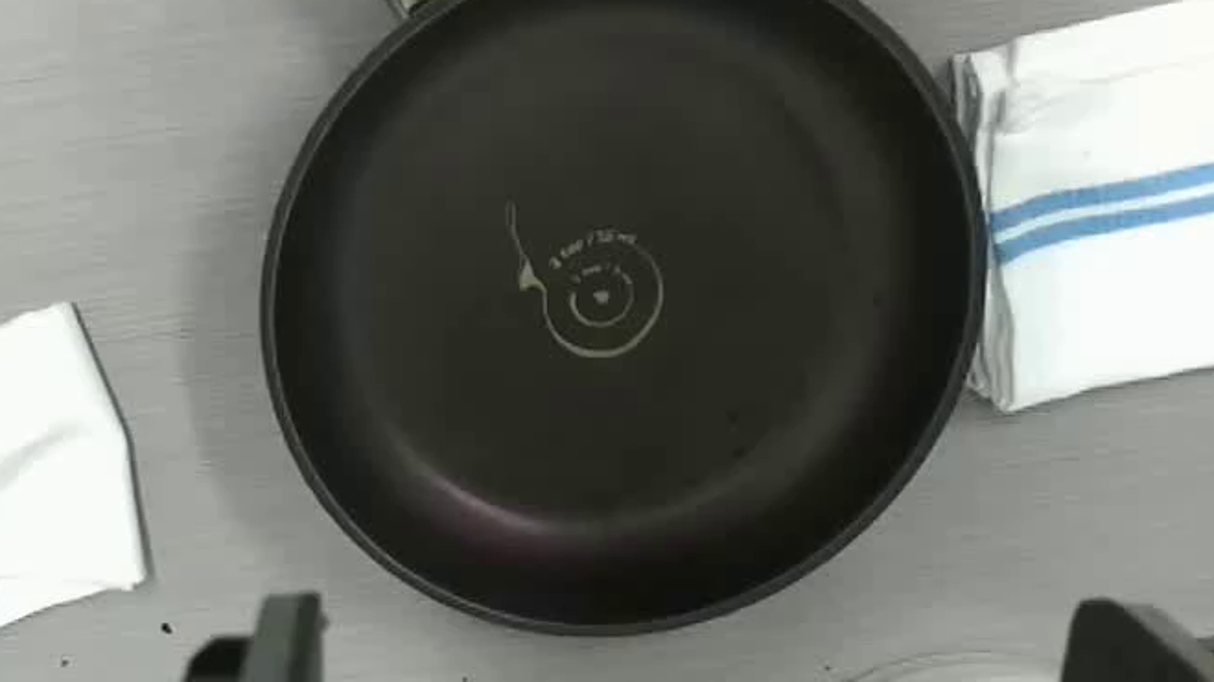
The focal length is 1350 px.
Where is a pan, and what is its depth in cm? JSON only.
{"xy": [630, 244], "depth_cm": 62.0}
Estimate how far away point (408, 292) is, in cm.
62.7
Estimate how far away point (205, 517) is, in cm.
67.5
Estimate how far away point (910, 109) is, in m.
0.545
